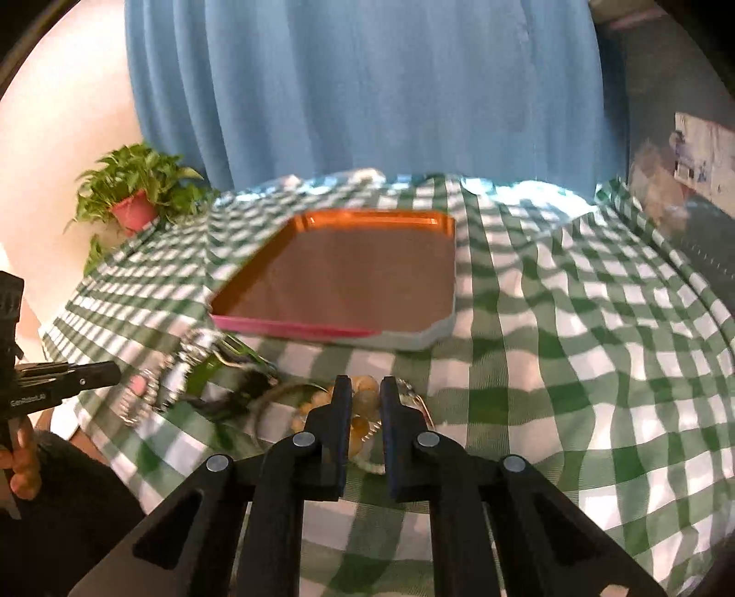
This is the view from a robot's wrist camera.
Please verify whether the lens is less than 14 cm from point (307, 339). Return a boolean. false
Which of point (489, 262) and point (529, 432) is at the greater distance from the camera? point (489, 262)
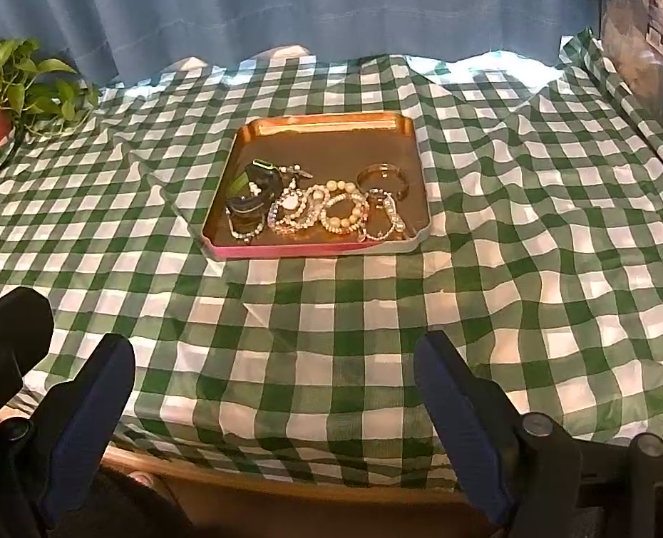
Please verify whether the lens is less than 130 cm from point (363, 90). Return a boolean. true
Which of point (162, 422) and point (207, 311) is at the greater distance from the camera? point (207, 311)
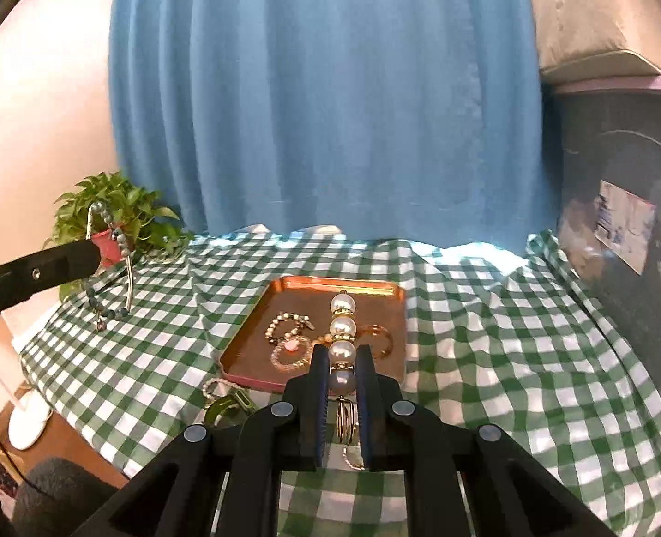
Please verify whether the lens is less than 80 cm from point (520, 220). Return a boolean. true
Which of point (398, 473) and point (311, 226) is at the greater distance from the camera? point (311, 226)
